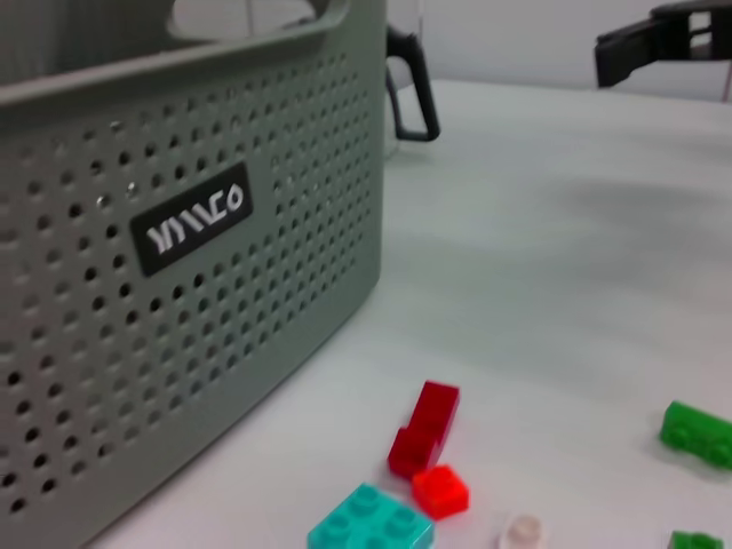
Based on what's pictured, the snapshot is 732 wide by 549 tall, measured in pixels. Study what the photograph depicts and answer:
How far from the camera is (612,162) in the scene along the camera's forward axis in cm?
61.5

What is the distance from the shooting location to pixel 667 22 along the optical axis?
331 millimetres

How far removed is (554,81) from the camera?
90.4 centimetres

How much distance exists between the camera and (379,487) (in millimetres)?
267

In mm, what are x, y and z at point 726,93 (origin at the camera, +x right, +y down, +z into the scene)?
(428, -217, 817)

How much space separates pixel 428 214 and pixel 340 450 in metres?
0.267

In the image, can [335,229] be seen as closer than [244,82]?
No

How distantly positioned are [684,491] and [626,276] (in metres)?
0.183

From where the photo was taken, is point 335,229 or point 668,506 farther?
point 335,229

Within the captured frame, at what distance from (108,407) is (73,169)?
0.257ft

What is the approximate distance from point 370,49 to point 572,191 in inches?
11.20

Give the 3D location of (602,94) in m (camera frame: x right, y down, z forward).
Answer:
(0.297, -0.226, 0.855)

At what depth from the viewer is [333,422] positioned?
11.91 inches

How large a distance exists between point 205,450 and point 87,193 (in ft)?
0.425

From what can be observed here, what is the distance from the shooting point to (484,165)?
61.9 centimetres

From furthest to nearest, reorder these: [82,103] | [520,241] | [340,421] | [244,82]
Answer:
[520,241]
[340,421]
[244,82]
[82,103]

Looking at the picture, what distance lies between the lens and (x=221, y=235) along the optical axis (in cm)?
25.3

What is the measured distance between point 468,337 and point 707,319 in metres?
0.129

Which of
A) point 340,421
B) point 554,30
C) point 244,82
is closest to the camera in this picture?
point 244,82

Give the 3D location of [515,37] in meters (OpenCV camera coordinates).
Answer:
(0.202, -0.313, 0.905)

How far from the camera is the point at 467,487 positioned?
266mm

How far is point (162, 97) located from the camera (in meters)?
0.215

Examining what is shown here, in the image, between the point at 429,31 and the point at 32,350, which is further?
the point at 429,31
